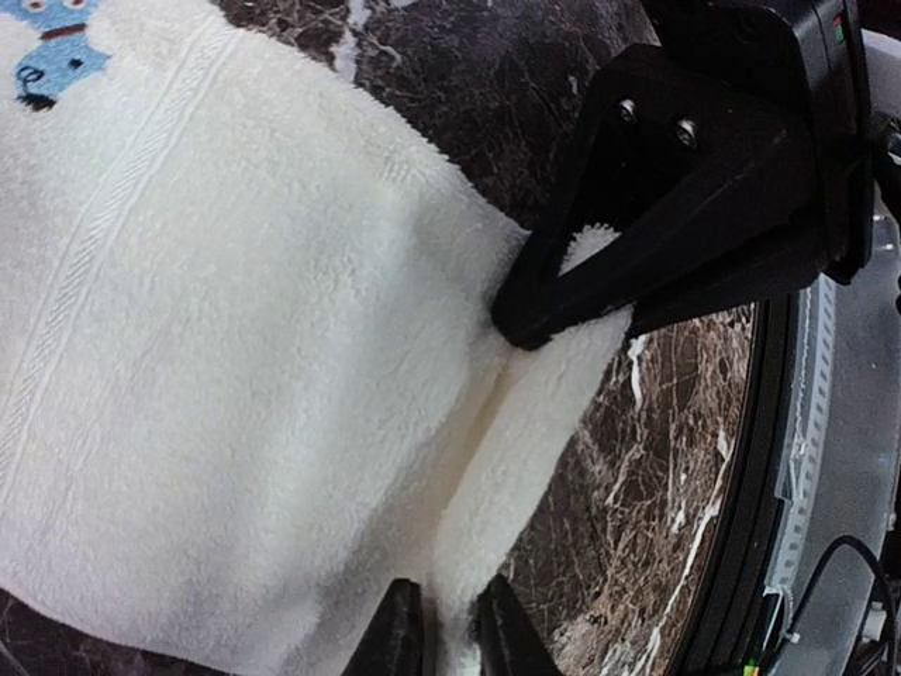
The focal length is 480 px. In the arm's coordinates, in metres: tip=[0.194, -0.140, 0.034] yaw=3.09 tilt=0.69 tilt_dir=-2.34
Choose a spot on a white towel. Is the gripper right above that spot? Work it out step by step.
White towel: at (271, 414)
Going straight down, the gripper lands at: (418, 571)
Gap right in the picture ≈ -0.033 m
Gap up in the picture ≈ 0.039 m
Picture right, in the arm's axes = (cos(yaw), sin(yaw)) = (cos(3.09), sin(3.09)) = (-0.999, 0.052)
Picture up, in the arm's axes = (-sin(yaw), cos(yaw)) = (-0.052, -0.999)
Move = gap right × picture right + gap up × picture up = -0.033 × (-0.999, 0.052) + 0.039 × (-0.052, -0.999) = (0.031, -0.041) m
Target = tip + move = (0.194, -0.140) + (0.031, -0.041) = (0.225, -0.181) m
Length of the move = √(0.031² + (-0.041)²) = 0.051 m
Lined up (within 0.02 m)? 0.051 ≥ 0.02, so no
